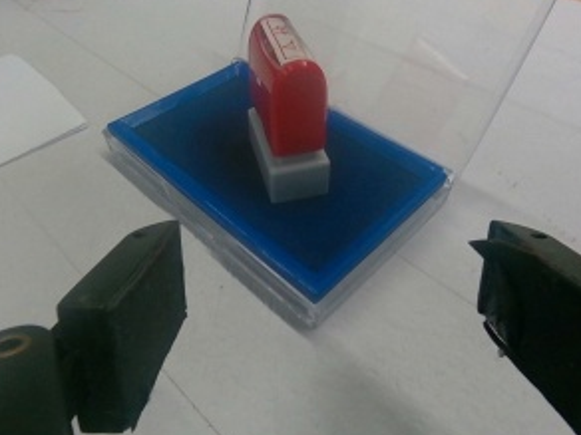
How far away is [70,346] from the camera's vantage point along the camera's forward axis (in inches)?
2.63

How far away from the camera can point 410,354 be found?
14.4 centimetres

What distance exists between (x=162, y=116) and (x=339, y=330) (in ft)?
0.432

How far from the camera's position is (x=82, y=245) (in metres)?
0.175

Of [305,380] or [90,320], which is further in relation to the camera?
[305,380]

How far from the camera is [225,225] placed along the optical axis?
163 mm

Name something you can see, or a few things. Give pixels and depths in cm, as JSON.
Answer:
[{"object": "stamp", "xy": [287, 92], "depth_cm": 14.8}]

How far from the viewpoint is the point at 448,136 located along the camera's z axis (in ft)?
0.718

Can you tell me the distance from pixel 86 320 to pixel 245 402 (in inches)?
3.21

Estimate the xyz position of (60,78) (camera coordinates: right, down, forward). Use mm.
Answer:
(-138, -84, 261)

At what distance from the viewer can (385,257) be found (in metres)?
0.168

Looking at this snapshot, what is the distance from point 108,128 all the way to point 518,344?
18.6 cm

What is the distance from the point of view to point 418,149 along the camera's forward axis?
0.708 feet

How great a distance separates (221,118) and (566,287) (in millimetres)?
168

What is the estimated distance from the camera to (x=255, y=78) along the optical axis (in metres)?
0.174

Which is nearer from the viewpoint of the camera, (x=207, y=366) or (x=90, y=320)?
(x=90, y=320)

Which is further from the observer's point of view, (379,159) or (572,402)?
(379,159)

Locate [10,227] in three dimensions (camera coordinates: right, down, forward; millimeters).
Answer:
(-118, 4, 182)
